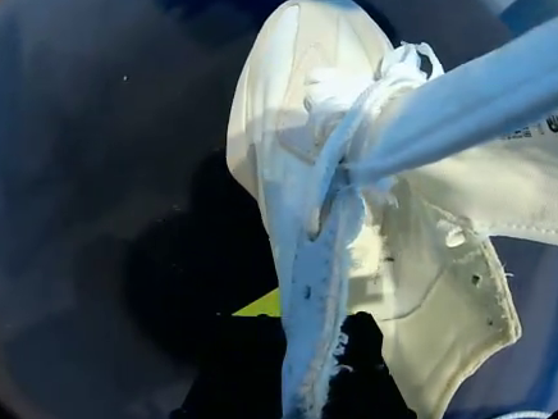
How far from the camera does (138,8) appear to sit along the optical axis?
0.174m

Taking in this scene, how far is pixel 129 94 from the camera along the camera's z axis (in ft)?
0.559

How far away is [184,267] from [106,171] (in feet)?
0.295

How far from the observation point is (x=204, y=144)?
0.171 meters

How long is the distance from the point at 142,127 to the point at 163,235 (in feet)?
0.253

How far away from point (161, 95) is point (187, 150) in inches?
1.94

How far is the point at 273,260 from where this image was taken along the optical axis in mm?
170

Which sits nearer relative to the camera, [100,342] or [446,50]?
[100,342]

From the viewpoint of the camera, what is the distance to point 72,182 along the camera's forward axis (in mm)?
165

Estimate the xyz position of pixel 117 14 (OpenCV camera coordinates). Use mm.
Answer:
(-160, -178, 173)

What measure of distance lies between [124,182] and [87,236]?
0.171 feet

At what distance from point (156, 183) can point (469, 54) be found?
300 millimetres

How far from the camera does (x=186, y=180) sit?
16.9cm

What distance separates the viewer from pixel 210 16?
17.5 cm

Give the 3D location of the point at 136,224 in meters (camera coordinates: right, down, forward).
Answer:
(-0.097, 0.012, 0.166)

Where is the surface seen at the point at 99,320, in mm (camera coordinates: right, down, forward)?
(-138, 88, 161)

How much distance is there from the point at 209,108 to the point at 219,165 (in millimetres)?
42

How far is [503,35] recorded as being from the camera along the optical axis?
190mm

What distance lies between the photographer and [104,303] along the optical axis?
162mm

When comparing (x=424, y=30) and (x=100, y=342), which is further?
(x=424, y=30)
